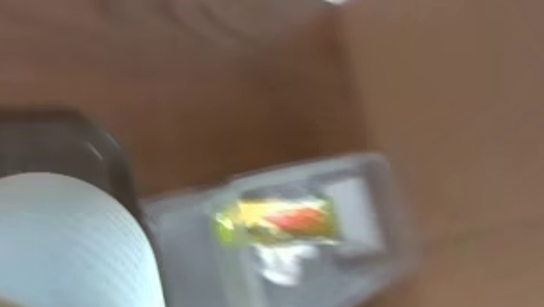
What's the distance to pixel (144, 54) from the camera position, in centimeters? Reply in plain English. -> The estimated depth of pixel (144, 54) from the camera is 55.7 centimeters.
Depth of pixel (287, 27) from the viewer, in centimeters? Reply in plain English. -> Measured from the camera, pixel (287, 27) is 84.2 centimeters away.
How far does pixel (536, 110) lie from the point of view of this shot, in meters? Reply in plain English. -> Relative to the camera, pixel (536, 110) sits at a depth of 0.881 meters.
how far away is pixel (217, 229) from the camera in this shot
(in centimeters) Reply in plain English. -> Measured from the camera, pixel (217, 229) is 55.0 centimeters away.
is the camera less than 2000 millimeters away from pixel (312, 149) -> Yes.
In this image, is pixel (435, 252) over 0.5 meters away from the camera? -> Yes.
